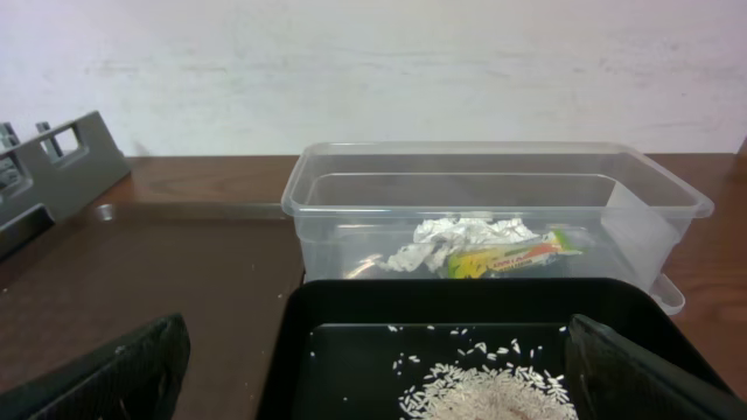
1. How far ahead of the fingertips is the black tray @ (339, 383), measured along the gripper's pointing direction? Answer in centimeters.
Roughly 11.8 centimeters.
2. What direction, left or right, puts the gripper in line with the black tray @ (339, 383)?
Left.
